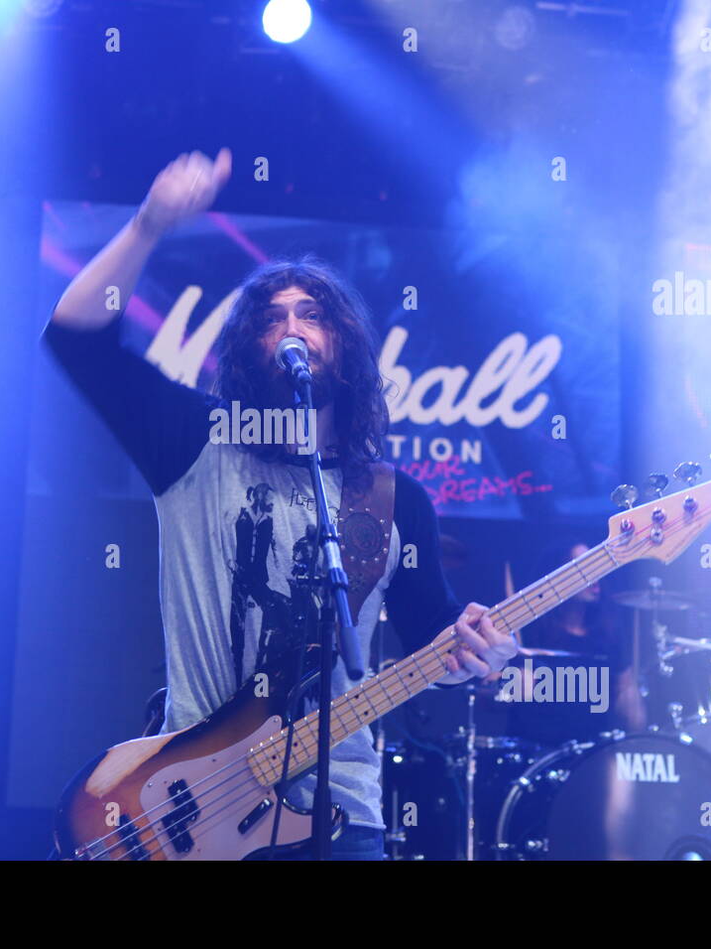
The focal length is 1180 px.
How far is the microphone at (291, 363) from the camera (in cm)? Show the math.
Opposite edges: (294, 337), (294, 384)
Actual size across the view ≈ 13.0 cm
Size in pixels = 384 - 337 = 47 px
Distance = focal length * actual size / size in pixels = 1180 * 13.0 / 47 = 326.4 cm
